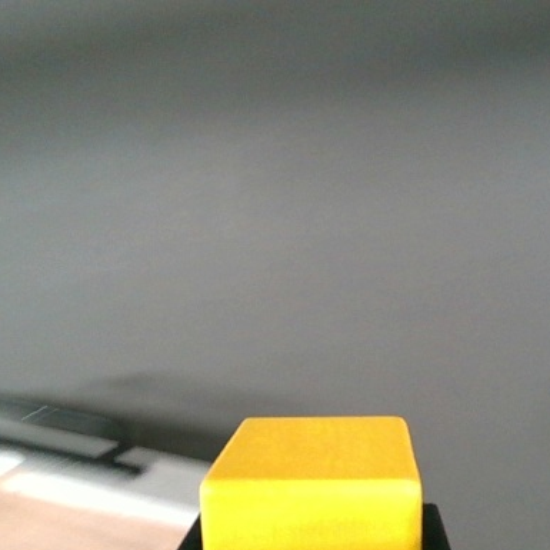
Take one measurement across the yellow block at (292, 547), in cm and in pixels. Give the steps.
True size ≈ 4.7 cm
Edge pixels: (203, 547), (420, 547)
Size in pixels = 420 - 203 = 217 px
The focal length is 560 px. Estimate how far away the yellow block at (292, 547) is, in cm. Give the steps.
Depth = focal length · true size / size in pixels = 560 · 4.7 / 217 = 12.1 cm
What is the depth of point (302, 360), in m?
0.499
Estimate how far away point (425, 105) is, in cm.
44.3
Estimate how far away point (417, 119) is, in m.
0.446
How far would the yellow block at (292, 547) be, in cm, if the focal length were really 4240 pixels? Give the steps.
Depth = focal length · true size / size in pixels = 4240 · 4.7 / 217 = 91.8 cm
